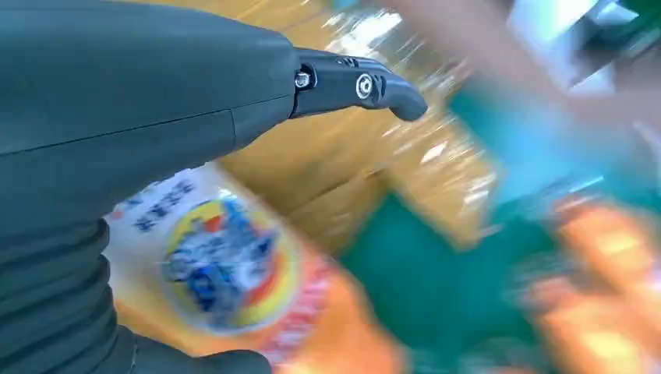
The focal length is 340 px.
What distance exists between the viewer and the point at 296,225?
0.797ft

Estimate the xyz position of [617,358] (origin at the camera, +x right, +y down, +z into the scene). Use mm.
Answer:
(223, 134, 261)

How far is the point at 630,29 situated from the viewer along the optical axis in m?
0.66

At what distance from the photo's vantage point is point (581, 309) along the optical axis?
0.27 metres

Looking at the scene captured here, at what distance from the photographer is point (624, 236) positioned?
0.33 m

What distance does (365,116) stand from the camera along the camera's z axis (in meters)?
0.32

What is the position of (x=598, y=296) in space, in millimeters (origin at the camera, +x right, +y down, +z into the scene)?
(225, 92, 283)

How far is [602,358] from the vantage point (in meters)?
0.26

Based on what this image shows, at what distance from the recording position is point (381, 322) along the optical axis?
247mm

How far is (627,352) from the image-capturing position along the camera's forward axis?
0.26 m

